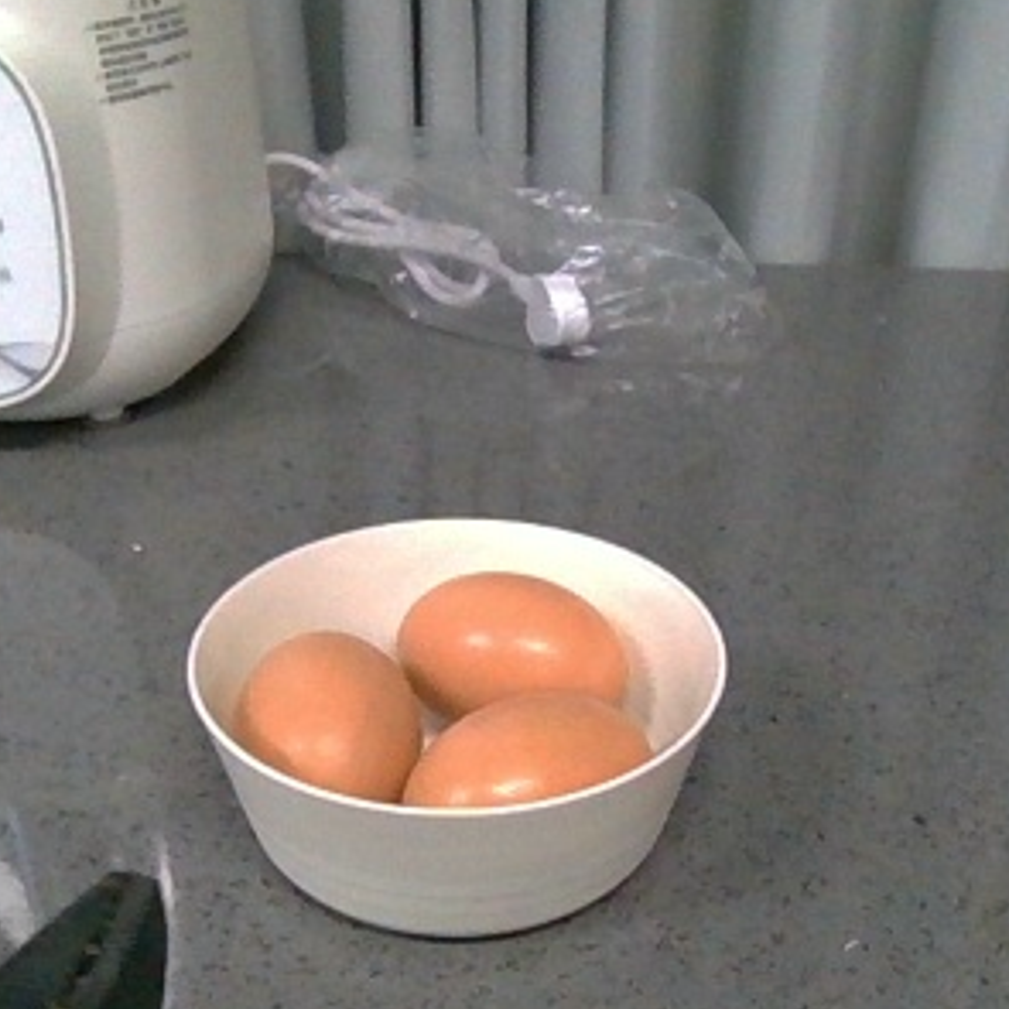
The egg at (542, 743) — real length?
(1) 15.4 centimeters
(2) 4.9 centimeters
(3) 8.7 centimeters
(2)
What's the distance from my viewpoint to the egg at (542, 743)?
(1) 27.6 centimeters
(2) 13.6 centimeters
(1)
